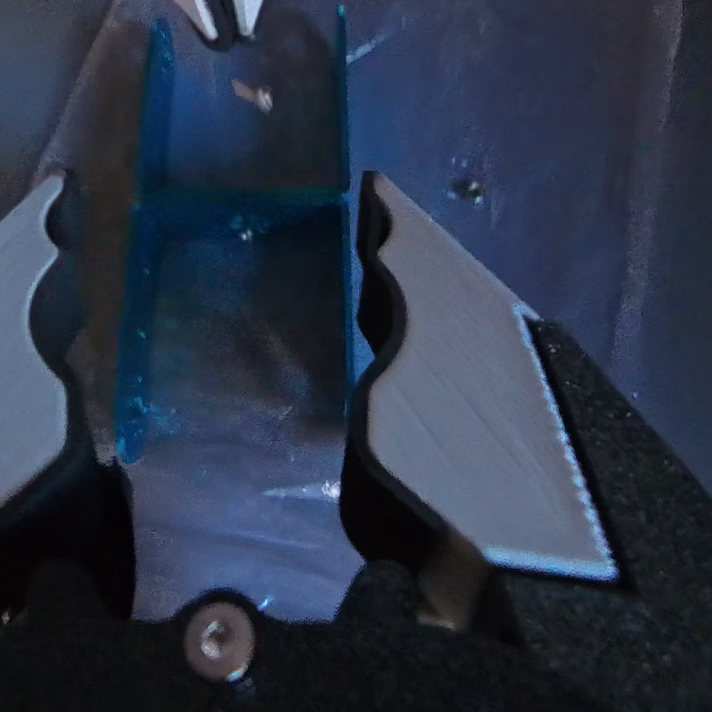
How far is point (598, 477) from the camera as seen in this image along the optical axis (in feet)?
0.262

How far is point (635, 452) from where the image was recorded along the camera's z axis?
0.083m

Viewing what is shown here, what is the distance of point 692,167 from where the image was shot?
0.621 ft

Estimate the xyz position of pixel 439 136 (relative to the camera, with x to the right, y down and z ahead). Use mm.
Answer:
(24, -66, 186)

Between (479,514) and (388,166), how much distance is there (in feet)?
0.431

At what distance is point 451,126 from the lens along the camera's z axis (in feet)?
0.613

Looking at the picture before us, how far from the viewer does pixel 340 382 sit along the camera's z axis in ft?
0.569

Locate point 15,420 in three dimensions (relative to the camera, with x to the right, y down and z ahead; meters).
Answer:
(-0.041, 0.008, 0.071)

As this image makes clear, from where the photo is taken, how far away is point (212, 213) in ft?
0.523

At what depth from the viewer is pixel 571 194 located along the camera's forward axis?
0.186 metres

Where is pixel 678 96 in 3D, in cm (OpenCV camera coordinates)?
(9.2, -7.7, 19.3)

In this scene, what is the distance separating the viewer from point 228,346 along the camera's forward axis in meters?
0.173

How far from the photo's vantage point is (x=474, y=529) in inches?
2.85
